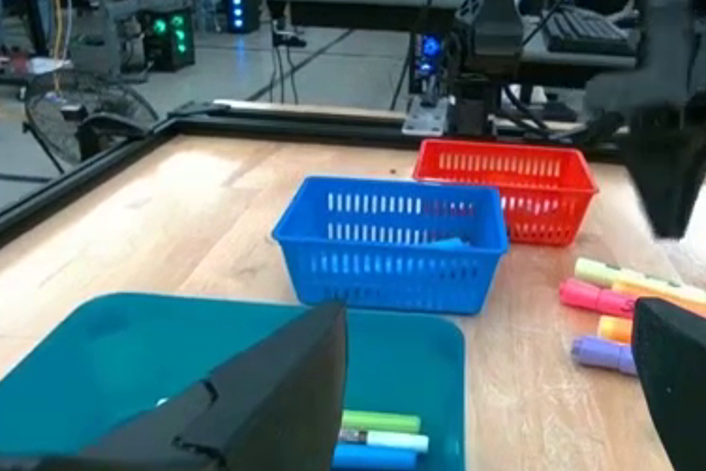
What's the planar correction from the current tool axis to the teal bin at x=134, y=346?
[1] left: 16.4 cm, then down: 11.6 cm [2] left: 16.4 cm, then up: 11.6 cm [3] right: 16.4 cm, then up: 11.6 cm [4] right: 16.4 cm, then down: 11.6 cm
[1]
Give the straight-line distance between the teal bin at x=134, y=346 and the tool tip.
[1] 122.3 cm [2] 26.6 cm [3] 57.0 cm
[2]
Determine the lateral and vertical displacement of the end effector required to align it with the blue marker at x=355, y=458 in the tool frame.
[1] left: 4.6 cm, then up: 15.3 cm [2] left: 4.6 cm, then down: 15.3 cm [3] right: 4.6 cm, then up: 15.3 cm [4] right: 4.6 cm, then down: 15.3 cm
[2]
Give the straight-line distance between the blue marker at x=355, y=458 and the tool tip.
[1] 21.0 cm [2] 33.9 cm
[1]
